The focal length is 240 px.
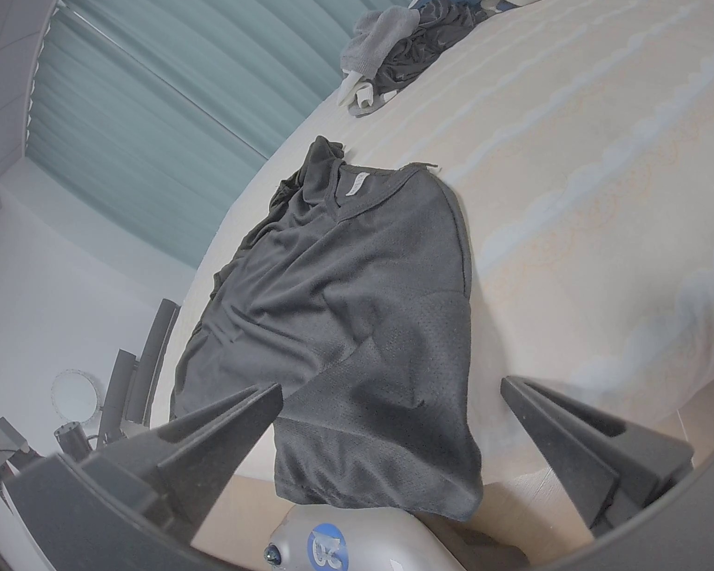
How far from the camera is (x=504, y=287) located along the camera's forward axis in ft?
0.33

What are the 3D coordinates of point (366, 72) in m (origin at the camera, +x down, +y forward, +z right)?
(-0.328, 0.292, 0.005)

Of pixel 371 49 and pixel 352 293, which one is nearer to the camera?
pixel 352 293

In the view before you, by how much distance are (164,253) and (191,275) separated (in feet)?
1.28

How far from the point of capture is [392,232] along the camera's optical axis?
15.7 cm

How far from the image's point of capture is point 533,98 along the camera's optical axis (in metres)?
0.12

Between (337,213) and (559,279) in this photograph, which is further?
(337,213)

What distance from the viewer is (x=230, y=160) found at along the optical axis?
1599 millimetres

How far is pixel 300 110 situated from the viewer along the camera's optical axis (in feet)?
4.46

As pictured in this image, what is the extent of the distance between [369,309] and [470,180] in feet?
0.35

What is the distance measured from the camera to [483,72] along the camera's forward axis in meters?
0.18

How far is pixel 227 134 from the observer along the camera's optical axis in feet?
4.69

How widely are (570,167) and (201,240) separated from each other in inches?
106.85

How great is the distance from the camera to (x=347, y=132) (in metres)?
0.39

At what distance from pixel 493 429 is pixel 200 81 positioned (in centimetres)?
203.4

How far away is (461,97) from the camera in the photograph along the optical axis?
19.3cm

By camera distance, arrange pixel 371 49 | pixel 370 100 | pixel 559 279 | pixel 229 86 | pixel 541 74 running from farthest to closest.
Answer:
pixel 229 86
pixel 370 100
pixel 371 49
pixel 541 74
pixel 559 279

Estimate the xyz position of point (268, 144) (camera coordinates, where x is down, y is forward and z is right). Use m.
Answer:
(-0.997, 1.536, -0.661)

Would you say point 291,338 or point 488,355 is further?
point 291,338

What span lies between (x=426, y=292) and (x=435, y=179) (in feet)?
0.29

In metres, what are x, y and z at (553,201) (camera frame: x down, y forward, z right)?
(-0.042, 0.094, 0.099)

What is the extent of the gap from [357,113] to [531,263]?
0.42 m

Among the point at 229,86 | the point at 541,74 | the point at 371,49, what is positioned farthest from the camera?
the point at 229,86
